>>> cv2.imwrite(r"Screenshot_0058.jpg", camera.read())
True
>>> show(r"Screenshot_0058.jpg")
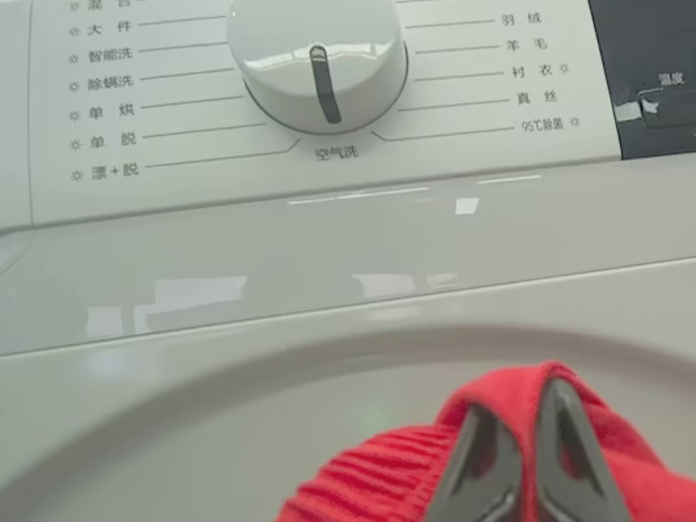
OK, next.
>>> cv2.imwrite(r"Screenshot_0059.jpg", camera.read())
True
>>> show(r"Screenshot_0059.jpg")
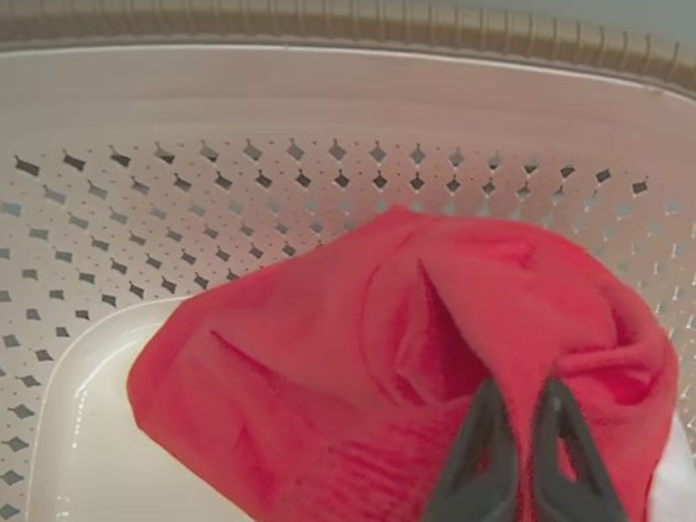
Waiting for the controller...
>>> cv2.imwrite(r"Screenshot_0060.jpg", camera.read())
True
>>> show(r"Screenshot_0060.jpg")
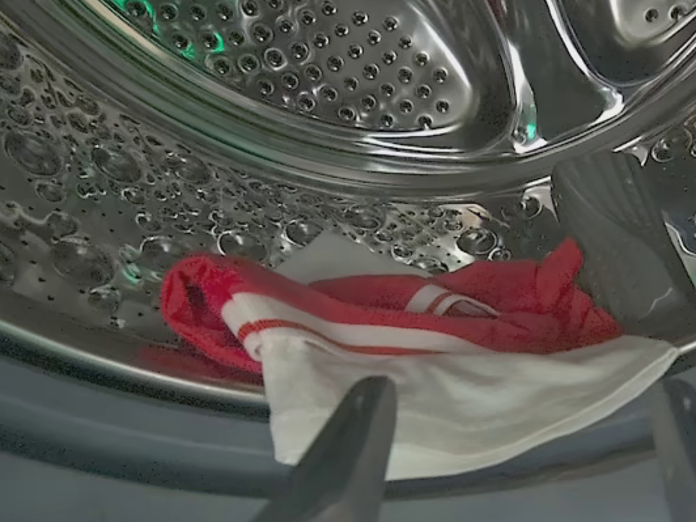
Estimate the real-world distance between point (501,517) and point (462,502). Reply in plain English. The segment joining point (501,517) and point (462,502) has a length of 0.010 metres.
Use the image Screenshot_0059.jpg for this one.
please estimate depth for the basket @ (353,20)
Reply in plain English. The z-distance from the camera to the basket @ (353,20) is 0.179 metres.
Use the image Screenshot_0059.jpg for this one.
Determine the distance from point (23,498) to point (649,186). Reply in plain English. A string stretched from point (23,498) to point (649,186) would measure 0.239 metres.
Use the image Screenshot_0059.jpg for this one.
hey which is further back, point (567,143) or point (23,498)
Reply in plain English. Depth comparison of point (567,143) and point (23,498): the farther is point (23,498).
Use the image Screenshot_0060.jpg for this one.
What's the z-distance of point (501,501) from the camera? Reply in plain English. Seen from the camera, point (501,501) lies at a depth of 0.135 metres.
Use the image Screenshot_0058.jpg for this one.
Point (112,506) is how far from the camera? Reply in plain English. Relative to the camera, point (112,506) sits at a depth of 0.228 metres.
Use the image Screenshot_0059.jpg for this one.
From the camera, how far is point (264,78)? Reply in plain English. In camera coordinates, point (264,78) has a depth of 0.199 metres.
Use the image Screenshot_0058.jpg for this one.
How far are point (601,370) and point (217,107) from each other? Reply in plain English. Between point (601,370) and point (217,107), the distance is 0.154 metres.
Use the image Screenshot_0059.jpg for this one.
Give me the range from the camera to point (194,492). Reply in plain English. Measured from the camera, point (194,492) is 0.249 metres away.
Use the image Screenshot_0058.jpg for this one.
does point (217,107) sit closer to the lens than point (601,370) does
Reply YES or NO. NO
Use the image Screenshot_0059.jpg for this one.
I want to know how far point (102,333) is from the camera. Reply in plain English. In camera coordinates, point (102,333) has a depth of 0.275 metres.
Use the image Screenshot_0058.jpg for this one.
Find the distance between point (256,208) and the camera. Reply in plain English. The depth of point (256,208) is 0.222 metres.
